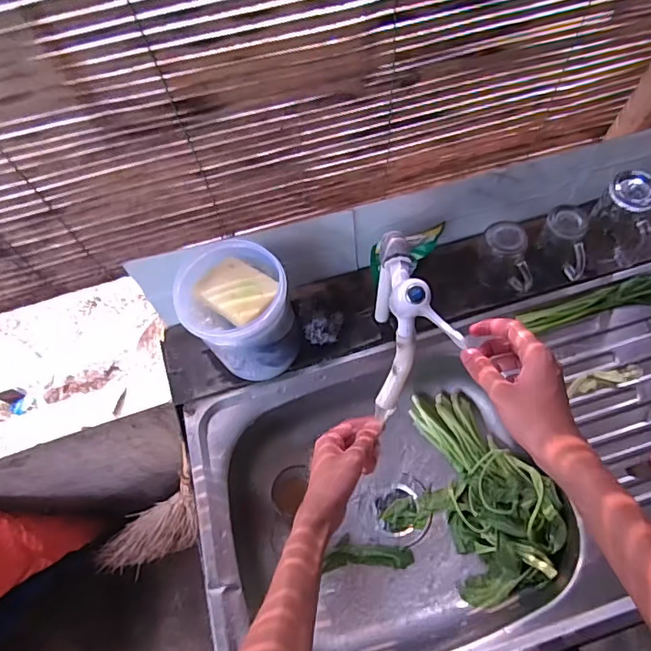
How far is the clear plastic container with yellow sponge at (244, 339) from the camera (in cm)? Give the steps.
Opposite edges: (236, 238), (237, 377)
Real span ≈ 18.4 cm
Span in the image = √((237 - 236)² + (377 - 238)²) = 139 px
Focal length ≈ 500 px
Distance from the camera = focal length × real span / span in the image = 500 × 18.4 / 139 = 66.2 cm
